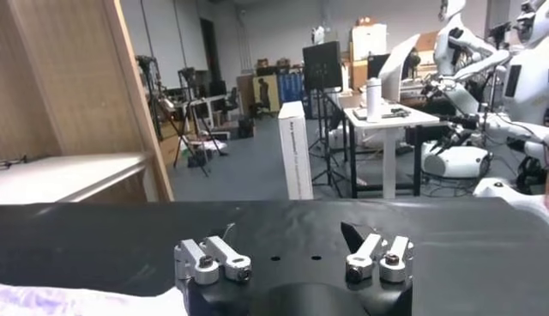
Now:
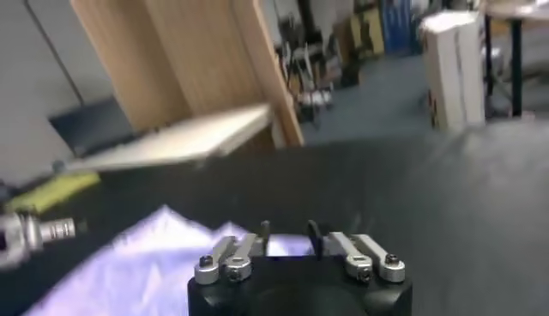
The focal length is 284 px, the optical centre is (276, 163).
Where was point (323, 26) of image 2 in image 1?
[228, 78]
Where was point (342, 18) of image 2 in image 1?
[246, 74]
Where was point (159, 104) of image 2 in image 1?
[20, 134]
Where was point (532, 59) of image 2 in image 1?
[374, 140]
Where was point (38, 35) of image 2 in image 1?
out of view
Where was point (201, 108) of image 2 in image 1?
[72, 148]
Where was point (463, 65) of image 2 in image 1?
[297, 146]
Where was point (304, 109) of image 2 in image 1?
[196, 155]
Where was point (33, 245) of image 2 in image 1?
out of view
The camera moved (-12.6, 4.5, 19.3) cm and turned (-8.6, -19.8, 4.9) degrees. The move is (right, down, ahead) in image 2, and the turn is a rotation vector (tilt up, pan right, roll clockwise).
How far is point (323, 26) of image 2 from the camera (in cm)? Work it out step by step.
In image 1: (228, 78)
Lens distortion: small
Corrected for the turn = (228, 78) rotated by (8.6, 19.8, -4.9) degrees = (318, 29)
Parallax in x = 318 - 323 = -5 px, too small to triangulate
Estimated depth ≈ 678.1 cm
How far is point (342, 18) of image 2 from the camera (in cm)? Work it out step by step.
In image 1: (246, 74)
Lens distortion: small
Corrected for the turn = (246, 74) rotated by (8.6, 19.8, -4.9) degrees = (337, 21)
Parallax in x = 337 - 342 = -5 px, too small to triangulate
Estimated depth ≈ 662.7 cm
